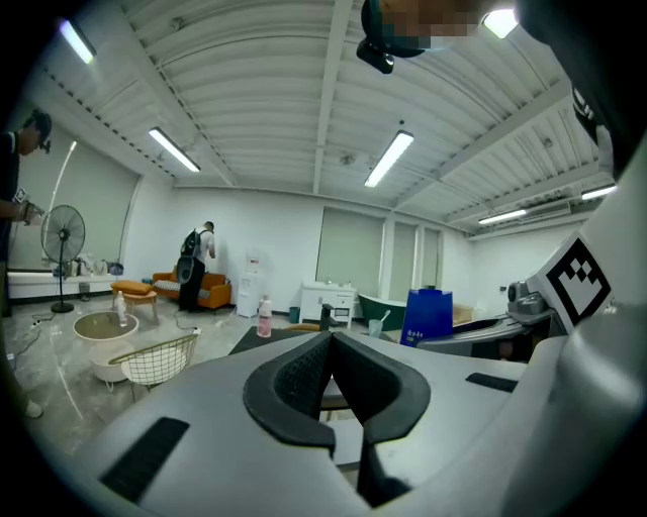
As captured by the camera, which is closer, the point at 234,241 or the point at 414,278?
the point at 234,241

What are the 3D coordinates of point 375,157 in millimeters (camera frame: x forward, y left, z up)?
(1887, -700, 1428)

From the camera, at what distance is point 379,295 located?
10.965ft

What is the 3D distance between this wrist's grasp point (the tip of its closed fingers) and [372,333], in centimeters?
81.3

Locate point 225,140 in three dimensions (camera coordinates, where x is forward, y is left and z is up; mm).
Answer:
(1739, 1524, 1777)

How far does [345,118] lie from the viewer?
1.396 m

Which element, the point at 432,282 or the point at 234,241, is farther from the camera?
the point at 432,282

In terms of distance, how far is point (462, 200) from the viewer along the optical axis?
248.0 centimetres

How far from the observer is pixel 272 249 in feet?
10.171

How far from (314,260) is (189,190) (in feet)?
11.863

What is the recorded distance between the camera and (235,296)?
2942 mm

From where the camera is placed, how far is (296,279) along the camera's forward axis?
311.9cm

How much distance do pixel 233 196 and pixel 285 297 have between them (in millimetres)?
2575

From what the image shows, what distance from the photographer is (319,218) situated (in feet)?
10.765

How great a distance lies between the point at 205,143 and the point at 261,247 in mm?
2162

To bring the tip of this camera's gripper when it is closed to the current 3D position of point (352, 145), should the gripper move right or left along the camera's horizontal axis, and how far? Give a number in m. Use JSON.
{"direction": "right", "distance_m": 0.355}

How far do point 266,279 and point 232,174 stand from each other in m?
2.334

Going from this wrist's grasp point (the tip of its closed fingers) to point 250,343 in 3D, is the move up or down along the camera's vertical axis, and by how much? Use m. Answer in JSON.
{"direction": "down", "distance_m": 0.326}

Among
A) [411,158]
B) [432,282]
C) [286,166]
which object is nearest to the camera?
[411,158]

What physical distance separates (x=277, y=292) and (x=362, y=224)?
2410mm

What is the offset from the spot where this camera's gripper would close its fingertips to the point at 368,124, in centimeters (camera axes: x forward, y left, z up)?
(131.9, -48.8, 161.8)

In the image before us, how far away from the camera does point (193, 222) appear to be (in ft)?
9.412

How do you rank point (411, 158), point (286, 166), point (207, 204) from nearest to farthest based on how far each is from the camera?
point (411, 158), point (286, 166), point (207, 204)

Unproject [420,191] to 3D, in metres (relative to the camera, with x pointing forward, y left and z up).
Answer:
(2.371, -1.684, 1.189)

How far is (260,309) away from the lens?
2.215 ft

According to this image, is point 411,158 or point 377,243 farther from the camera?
point 377,243

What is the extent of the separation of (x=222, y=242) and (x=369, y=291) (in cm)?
344.3
